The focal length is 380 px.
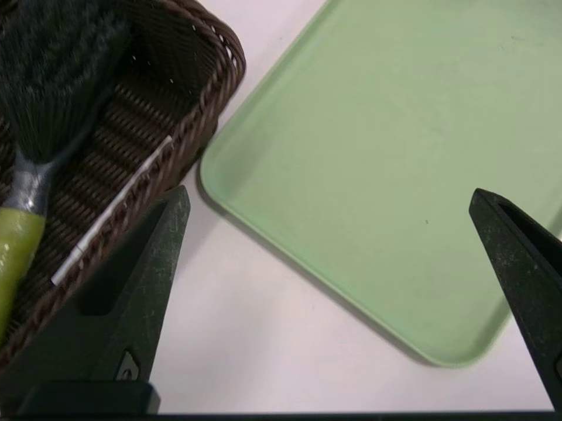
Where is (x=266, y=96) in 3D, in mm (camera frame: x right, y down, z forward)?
(-13, -101, 335)

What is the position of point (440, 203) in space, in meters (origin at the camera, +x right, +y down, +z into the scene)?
(0.130, -0.006, 0.299)

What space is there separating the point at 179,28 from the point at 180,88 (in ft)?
0.264

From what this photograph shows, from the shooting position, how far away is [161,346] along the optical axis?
1.009ft

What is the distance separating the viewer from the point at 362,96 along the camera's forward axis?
325 mm

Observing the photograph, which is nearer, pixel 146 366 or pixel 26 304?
pixel 146 366

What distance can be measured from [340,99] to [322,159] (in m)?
0.057

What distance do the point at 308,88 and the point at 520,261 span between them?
0.272 metres

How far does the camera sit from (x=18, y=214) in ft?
0.843

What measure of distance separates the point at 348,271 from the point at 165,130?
19.5 cm

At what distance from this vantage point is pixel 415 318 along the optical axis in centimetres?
28.5

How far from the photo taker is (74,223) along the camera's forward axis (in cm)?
32.2

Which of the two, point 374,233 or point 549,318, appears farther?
point 374,233

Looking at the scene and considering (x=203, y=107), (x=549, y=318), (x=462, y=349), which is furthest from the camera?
(x=462, y=349)

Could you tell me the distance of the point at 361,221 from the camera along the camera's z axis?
0.998 ft

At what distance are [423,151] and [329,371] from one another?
0.633ft

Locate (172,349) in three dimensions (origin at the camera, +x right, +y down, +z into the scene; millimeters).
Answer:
(-86, 111, 306)

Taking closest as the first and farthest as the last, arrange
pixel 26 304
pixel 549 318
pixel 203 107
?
pixel 549 318 < pixel 203 107 < pixel 26 304

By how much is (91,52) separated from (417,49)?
25.9 cm

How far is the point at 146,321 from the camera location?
0.292ft

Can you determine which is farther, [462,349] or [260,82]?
[260,82]

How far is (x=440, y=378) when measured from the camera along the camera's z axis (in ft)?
0.909

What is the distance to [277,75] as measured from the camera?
33.6 cm
